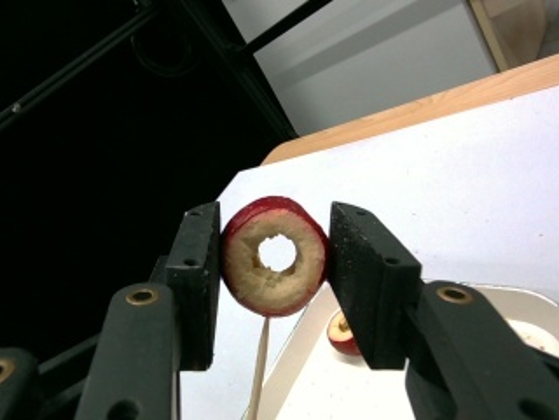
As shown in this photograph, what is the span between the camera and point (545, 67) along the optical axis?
1.217ft

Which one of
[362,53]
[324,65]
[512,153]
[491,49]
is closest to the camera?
[512,153]

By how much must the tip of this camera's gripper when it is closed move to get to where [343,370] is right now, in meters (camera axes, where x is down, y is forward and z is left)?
(0.090, 0.121, -0.040)

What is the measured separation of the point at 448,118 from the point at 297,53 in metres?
1.411

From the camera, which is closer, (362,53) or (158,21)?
(158,21)

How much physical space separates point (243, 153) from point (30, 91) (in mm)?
769

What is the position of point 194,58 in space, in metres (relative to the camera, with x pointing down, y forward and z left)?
(-0.563, 1.386, 0.317)

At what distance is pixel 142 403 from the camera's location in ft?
0.150

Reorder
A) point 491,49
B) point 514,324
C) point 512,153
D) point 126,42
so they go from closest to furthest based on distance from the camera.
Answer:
point 514,324, point 512,153, point 126,42, point 491,49

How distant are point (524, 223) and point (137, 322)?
0.250 metres

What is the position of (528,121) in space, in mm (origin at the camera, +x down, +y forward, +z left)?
(-68, 309, -190)

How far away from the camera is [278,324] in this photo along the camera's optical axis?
0.997 feet

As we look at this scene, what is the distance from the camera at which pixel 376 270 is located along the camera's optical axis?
0.077 meters

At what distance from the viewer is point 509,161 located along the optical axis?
0.950ft

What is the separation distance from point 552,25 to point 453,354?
6.747 ft

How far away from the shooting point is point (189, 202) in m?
1.368

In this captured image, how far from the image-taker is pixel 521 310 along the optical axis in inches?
7.68

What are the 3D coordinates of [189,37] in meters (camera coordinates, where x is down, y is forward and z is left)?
(-0.612, 1.319, 0.321)

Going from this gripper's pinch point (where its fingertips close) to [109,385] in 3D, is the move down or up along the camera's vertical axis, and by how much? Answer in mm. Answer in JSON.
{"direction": "down", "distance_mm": 17}

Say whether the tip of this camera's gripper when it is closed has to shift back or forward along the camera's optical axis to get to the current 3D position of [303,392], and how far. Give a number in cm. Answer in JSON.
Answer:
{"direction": "forward", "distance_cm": 12.6}

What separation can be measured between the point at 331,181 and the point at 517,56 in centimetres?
136.0

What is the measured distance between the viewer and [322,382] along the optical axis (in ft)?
0.774

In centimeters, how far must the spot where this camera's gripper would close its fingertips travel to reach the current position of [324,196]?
30.3

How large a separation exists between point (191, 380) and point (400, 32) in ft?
4.756

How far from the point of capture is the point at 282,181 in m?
0.510

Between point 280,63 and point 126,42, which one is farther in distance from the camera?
point 280,63

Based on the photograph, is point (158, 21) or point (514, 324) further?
point (158, 21)
